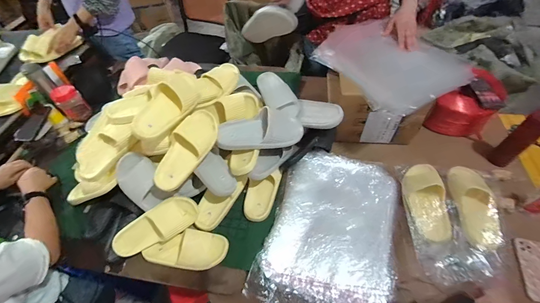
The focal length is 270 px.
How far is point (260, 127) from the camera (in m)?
0.811
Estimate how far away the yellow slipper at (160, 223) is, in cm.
78.8
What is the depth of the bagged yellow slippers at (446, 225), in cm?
74.5
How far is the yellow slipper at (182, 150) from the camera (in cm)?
74.8
